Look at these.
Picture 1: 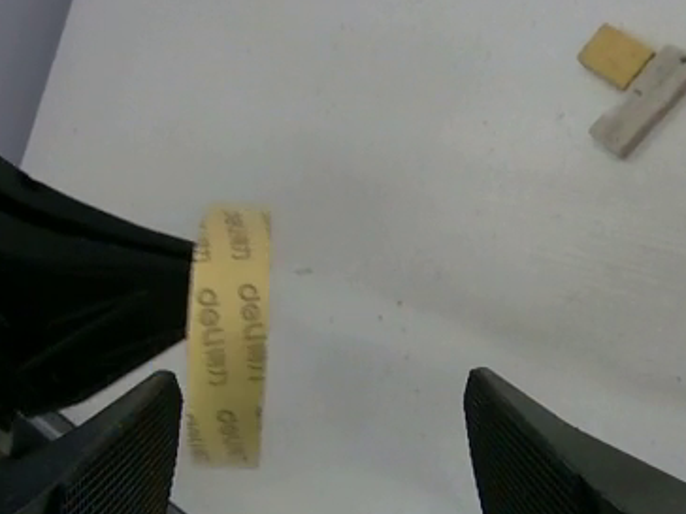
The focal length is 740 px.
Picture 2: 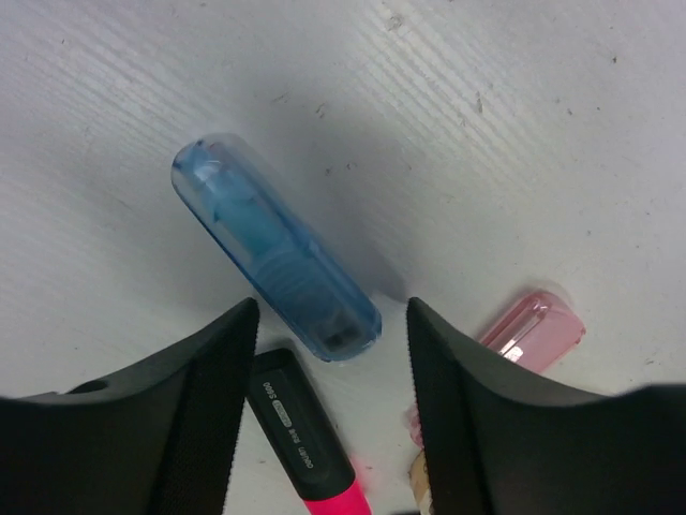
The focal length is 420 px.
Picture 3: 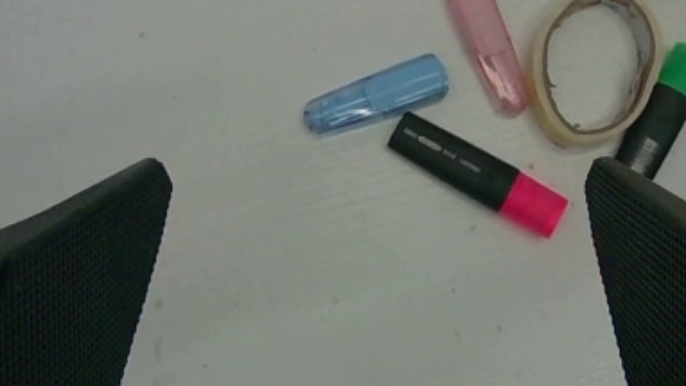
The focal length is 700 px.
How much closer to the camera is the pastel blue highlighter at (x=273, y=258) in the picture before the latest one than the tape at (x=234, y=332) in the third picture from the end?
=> 4.2 centimeters
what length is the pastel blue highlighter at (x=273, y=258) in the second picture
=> 8.7 centimeters
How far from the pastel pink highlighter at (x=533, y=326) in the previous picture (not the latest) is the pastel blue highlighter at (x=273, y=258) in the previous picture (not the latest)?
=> 9.5 centimeters
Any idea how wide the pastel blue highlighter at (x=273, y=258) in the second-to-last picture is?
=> 2.5 centimeters
